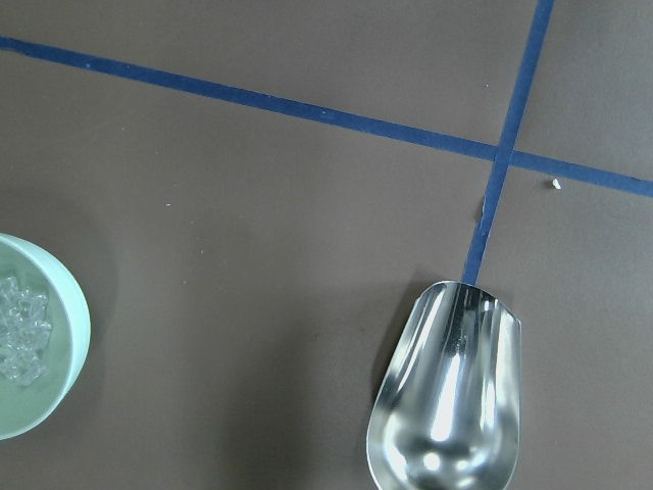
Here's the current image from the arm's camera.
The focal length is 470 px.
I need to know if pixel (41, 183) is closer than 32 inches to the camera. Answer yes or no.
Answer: yes
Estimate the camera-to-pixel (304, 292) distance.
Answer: approx. 13.1 inches
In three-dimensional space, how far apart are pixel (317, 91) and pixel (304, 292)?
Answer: approx. 5.4 inches
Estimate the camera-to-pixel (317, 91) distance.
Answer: approx. 12.5 inches
